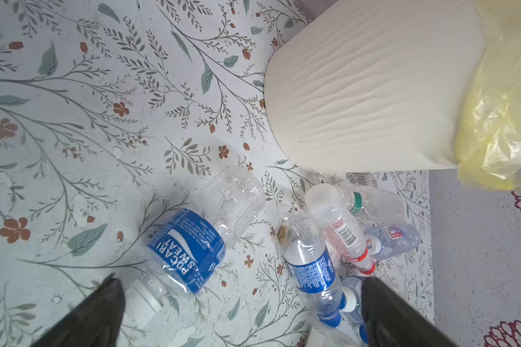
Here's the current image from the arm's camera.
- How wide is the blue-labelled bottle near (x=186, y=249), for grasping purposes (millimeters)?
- about 60 mm
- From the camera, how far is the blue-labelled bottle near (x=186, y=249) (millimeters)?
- about 216 mm
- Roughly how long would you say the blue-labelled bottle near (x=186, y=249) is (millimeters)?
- about 184 mm
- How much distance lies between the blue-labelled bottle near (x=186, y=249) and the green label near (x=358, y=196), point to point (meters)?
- about 0.324 m
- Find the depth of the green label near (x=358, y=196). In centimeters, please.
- about 43.0 cm
